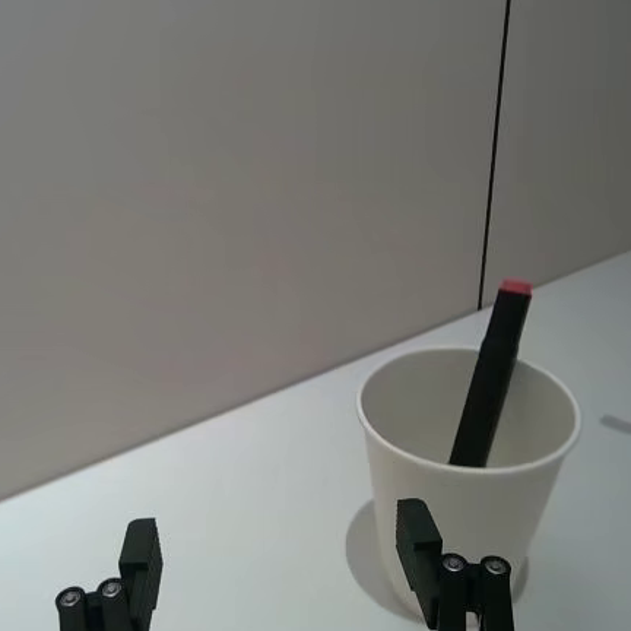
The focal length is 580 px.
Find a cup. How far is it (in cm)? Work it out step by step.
Pixel: (488, 507)
Endpoints: (373, 490), (563, 460)
Apparent size = √((563 - 373)² + (490 - 460)²) = 192 px
Actual size ≈ 7.6 cm
Depth = focal length × actual size / apparent size = 580 × 7.6 / 192 = 23.0 cm
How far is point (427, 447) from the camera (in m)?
0.288
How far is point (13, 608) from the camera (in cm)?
30.8
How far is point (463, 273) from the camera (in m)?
0.512
